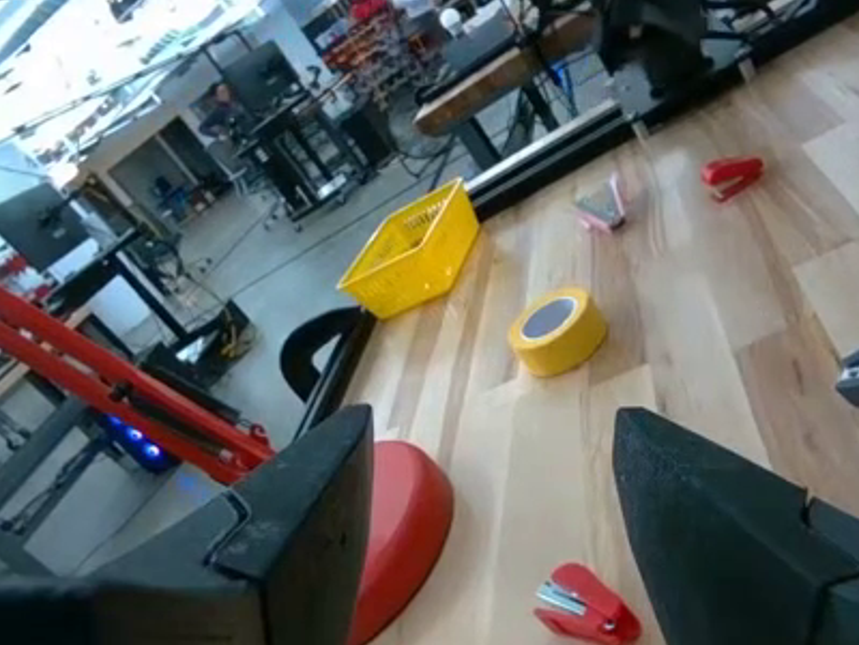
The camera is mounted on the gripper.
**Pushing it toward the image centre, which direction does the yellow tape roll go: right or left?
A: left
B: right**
A

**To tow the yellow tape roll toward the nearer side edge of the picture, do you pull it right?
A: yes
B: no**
A

